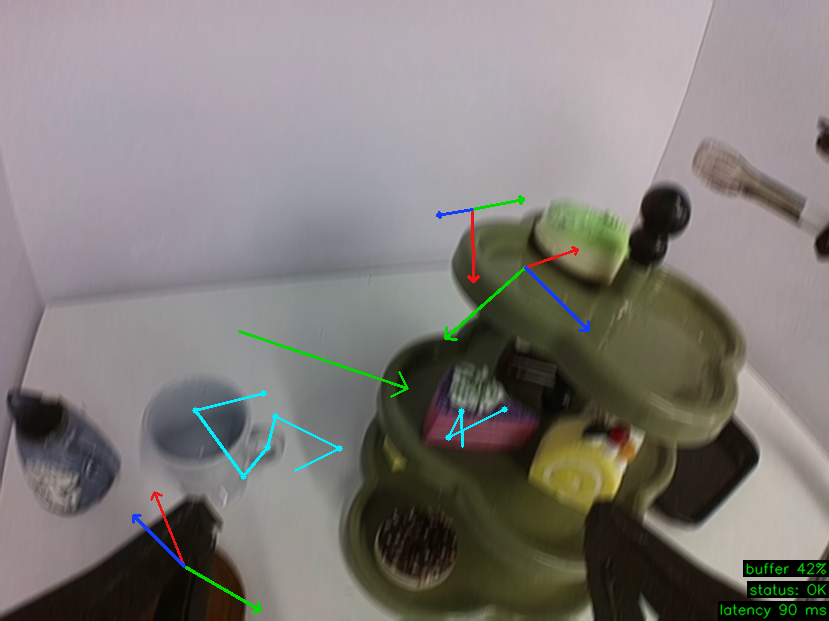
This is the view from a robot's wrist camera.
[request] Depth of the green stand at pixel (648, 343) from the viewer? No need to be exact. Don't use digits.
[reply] twenty-two centimetres
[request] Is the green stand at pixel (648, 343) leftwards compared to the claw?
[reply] no
